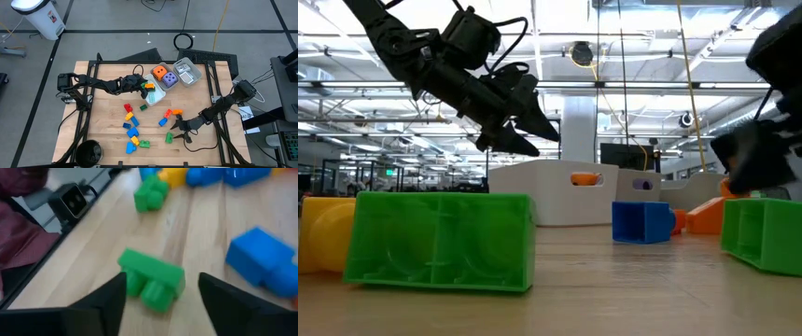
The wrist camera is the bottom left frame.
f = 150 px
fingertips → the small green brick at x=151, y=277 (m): 0.027
